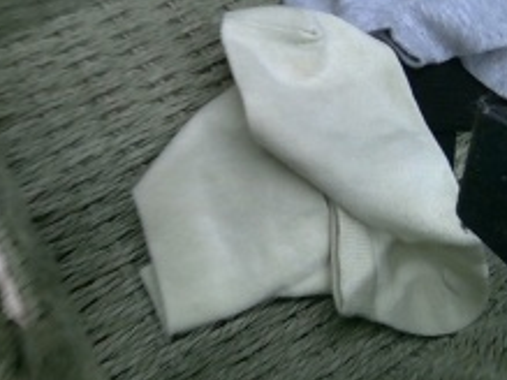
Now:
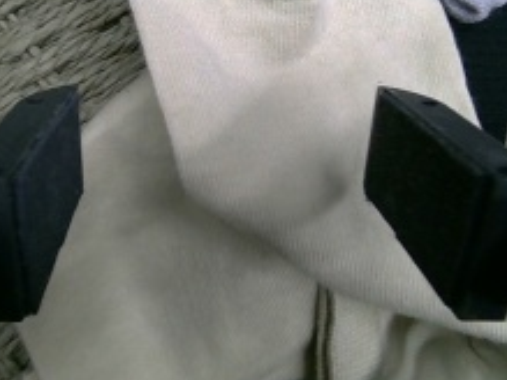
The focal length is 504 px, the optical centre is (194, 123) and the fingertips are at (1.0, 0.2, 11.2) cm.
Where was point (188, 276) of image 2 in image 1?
[249, 204]
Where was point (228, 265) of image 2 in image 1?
[274, 195]
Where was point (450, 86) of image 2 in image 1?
[402, 95]
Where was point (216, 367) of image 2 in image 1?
[264, 267]
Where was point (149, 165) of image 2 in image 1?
[226, 136]
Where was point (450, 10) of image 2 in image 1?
[402, 59]
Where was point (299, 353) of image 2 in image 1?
[321, 262]
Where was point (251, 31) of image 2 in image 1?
[287, 60]
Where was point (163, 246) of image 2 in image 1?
[234, 186]
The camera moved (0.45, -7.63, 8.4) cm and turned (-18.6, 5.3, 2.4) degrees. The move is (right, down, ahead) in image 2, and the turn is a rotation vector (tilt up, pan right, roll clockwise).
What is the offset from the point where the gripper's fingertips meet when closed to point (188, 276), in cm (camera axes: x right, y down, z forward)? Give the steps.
Match in image 1: (249, 204)
Lens distortion: small
Corrected for the turn = (249, 204) rotated by (18.6, -5.3, -2.4) degrees = (202, 37)
Shift in y = 37 − 276 = -239 px
Pixels from centre = 37 − 123 = -86 px
Depth = (focal length × move down − pixels from centre × move ahead) ÷ shift = (504 × (-7.63) − (-86) × 8.4) ÷ (-239) = (-3845.52 − (-722.4)) ÷ (-239) = -3123.12 ÷ (-239) = 13.1 cm
Right of the camera = (x − centre x) × depth ÷ focal length = (188 − 194) × 13.1 ÷ 504 = -0.2 cm
Down from the camera = (y − centre y) × depth ÷ focal length = (276 − 123) × 13.1 ÷ 504 = 4.0 cm
From the fingertips = (right, down, depth) − fingertips = (-0.2, 4.0, 13.1) − (1.0, 0.2, 11.2) = (-1.2, 3.8, 1.9) cm
Between the fingers? no
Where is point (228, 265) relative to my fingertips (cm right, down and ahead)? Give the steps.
Match in image 1: (274, 195)
Lens distortion: small
Corrected for the turn = (274, 195) rotated by (18.6, -5.3, -2.4) degrees = (226, 27)
Shift in y = 27 − 265 = -238 px
Pixels from centre = 27 − 123 = -96 px
Depth = (focal length × move down − pixels from centre × move ahead) ÷ shift = (504 × (-7.63) − (-96) × 8.4) ÷ (-238) = (-3845.52 − (-806.4)) ÷ (-238) = -3039.12 ÷ (-238) = 12.8 cm
Right of the camera = (x − centre x) × depth ÷ focal length = (228 − 194) × 12.8 ÷ 504 = 0.9 cm
Down from the camera = (y − centre y) × depth ÷ focal length = (265 − 123) × 12.8 ÷ 504 = 3.6 cm
From the fingertips = (right, down, depth) − fingertips = (0.9, 3.6, 12.8) − (1.0, 0.2, 11.2) = (-0.1, 3.4, 1.6) cm
Between the fingers? no
